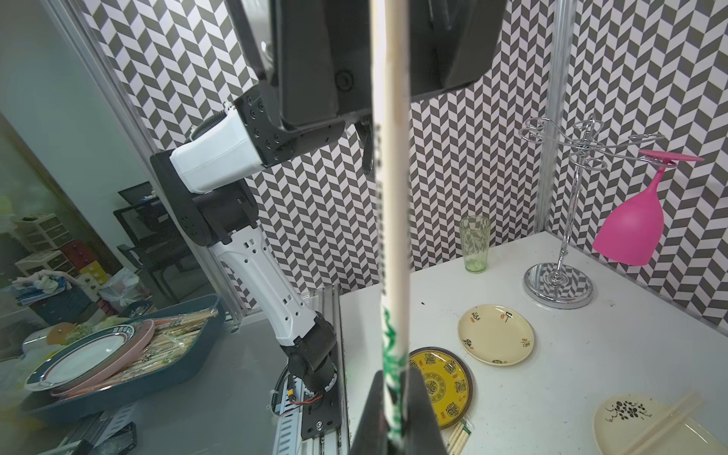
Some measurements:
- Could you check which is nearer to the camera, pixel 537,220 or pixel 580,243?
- pixel 580,243
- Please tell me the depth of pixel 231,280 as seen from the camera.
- 700 mm
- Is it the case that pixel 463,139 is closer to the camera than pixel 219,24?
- no
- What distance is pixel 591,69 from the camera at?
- 592 mm
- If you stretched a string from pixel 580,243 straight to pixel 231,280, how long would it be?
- 984 mm
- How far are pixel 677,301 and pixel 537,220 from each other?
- 379 mm
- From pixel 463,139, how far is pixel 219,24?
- 578 mm
